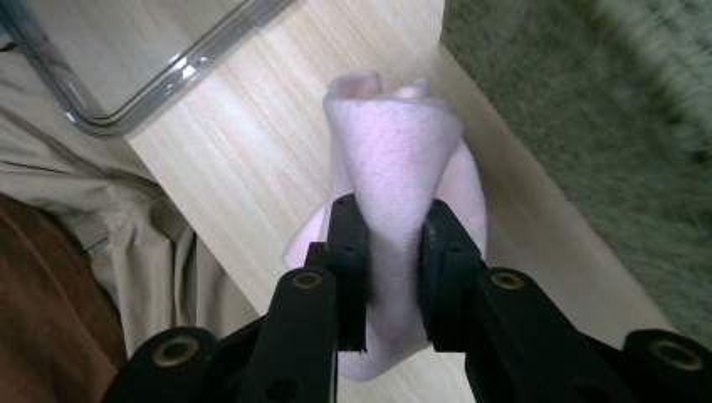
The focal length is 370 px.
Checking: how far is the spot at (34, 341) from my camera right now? 0.221 m
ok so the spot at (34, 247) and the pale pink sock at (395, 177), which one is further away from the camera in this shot The spot at (34, 247)
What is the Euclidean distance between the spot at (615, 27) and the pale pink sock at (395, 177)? 0.055 m
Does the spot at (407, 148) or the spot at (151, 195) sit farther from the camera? The spot at (151, 195)
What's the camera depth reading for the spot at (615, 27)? 0.075 m
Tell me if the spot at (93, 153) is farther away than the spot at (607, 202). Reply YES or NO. YES
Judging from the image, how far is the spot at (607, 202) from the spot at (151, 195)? 0.276 m
